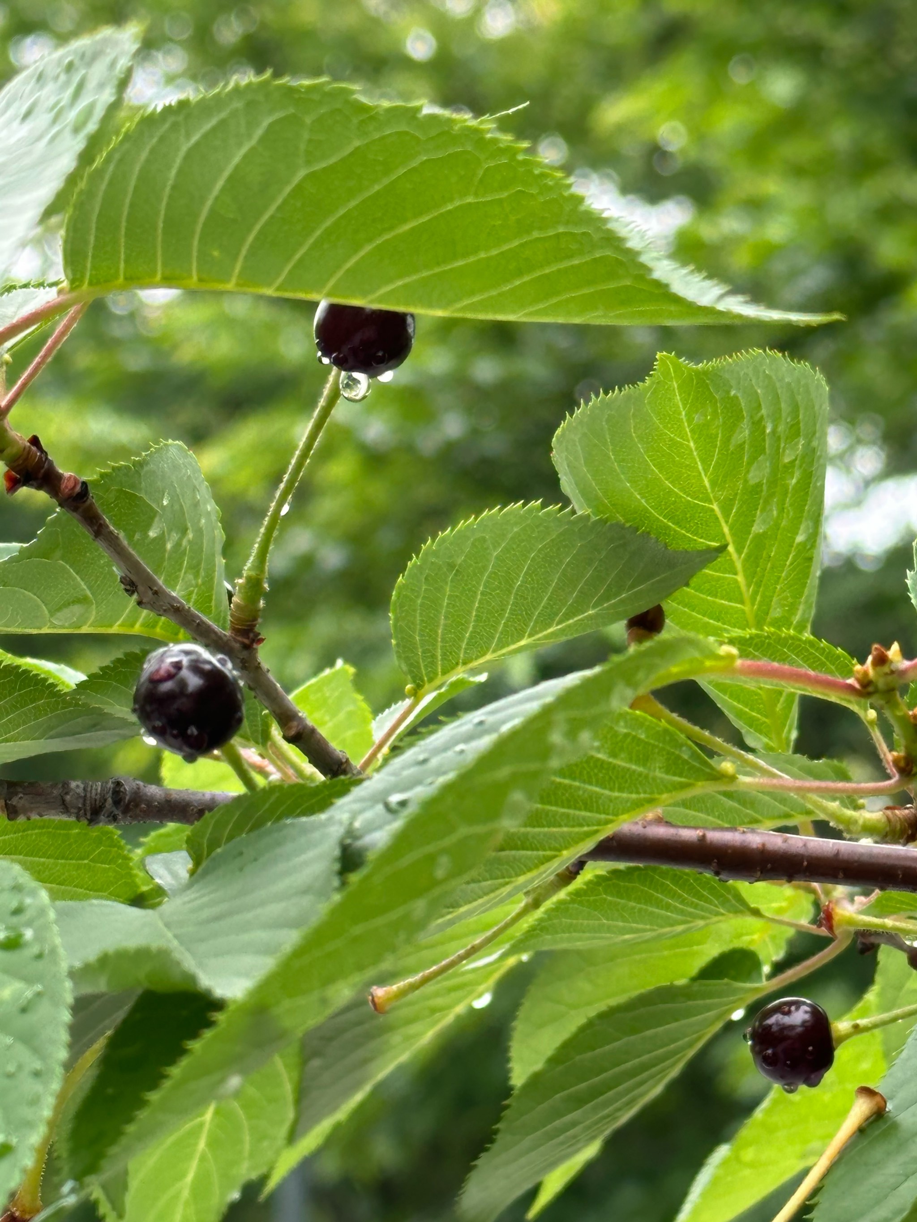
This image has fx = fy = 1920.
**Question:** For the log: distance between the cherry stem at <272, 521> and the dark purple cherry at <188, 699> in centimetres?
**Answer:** 2.4 centimeters

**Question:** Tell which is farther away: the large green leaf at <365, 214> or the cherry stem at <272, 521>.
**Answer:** The cherry stem

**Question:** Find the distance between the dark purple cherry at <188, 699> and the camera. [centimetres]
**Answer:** 22.9 centimeters

